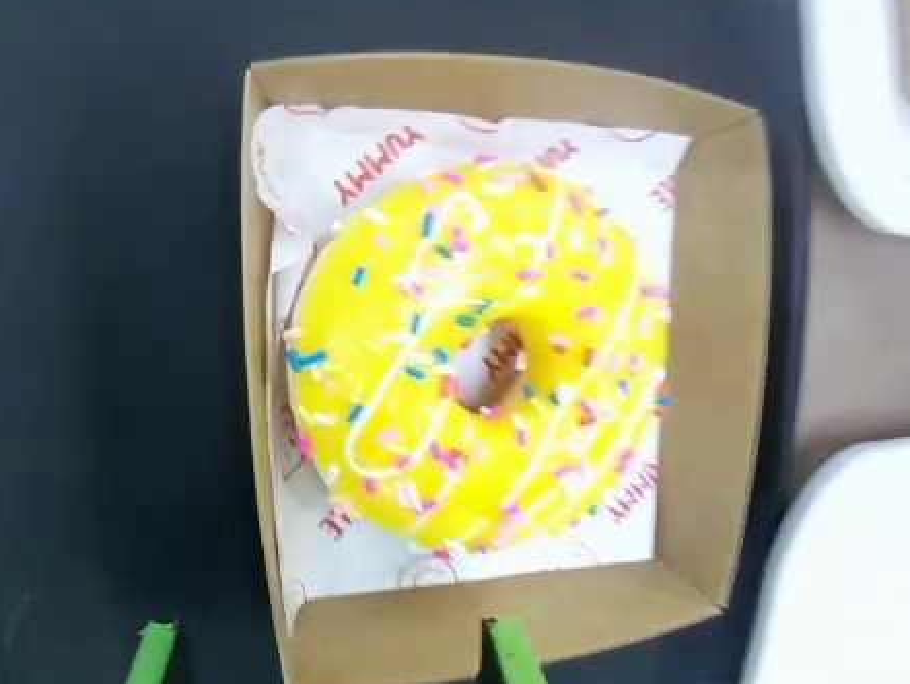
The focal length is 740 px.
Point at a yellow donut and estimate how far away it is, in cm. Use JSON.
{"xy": [468, 250], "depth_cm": 14.6}
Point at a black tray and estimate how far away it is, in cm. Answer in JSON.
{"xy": [50, 56], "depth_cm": 15.4}
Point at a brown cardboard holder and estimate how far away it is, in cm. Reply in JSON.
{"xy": [394, 641], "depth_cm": 19.0}
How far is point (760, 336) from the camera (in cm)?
17.9
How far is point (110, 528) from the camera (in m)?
0.184
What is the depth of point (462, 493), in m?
0.164
